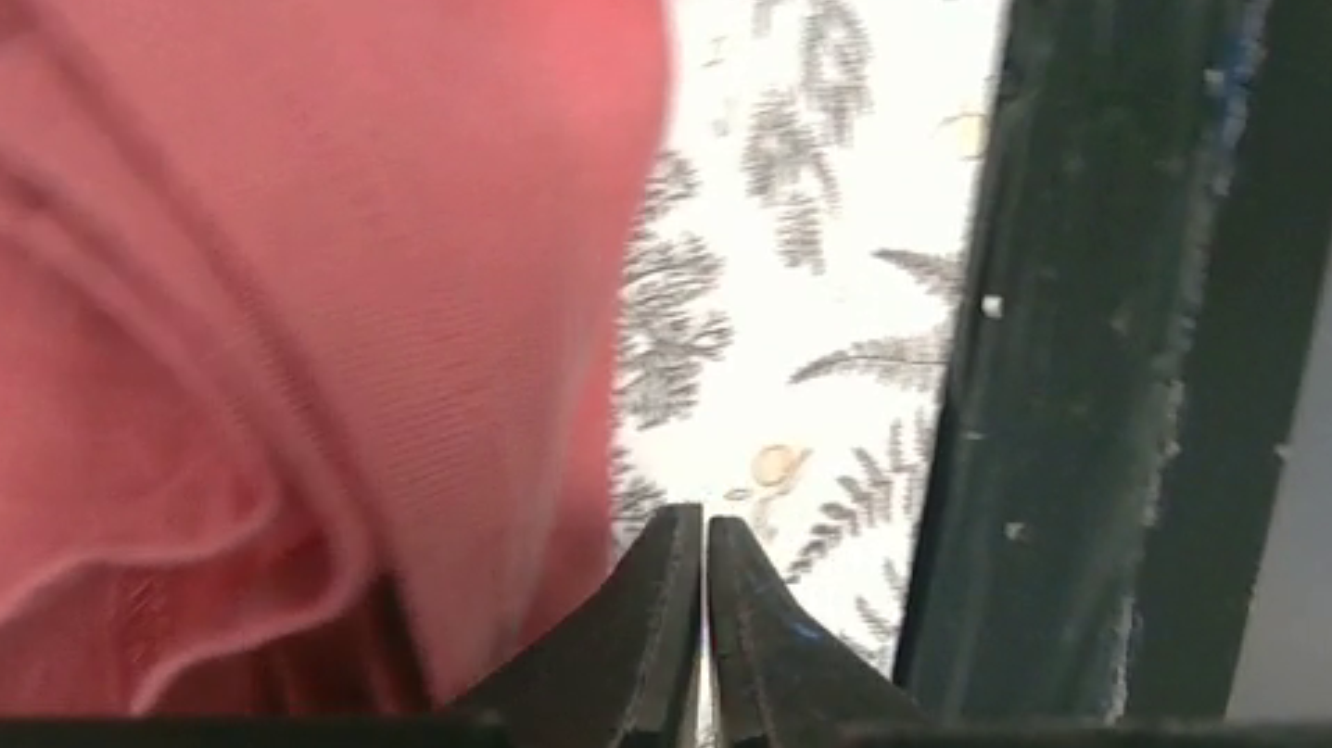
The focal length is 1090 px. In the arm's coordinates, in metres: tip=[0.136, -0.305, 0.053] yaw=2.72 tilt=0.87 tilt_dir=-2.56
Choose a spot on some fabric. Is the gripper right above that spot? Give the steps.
Fabric: pixel (254, 45)
Going straight down, the gripper lands at: (624, 499)
Error right in the picture ≈ -0.052 m
Error up in the picture ≈ 0.061 m
Picture right, in the arm's axes = (cos(yaw), sin(yaw)) = (cos(2.72), sin(2.72)) = (-0.912, 0.409)
Picture up, in the arm's axes = (-sin(yaw), cos(yaw)) = (-0.409, -0.912)
Move = error right × picture right + error up × picture up = -0.052 × (-0.912, 0.409) + 0.061 × (-0.409, -0.912) = (0.022, -0.077) m
Goal = tip + move = (0.136, -0.305) + (0.022, -0.077) = (0.158, -0.382) m
Length of the move = √(0.022² + (-0.077)²) = 0.080 m
Lined up (within 0.02 m)? 0.080 ≥ 0.02, so no
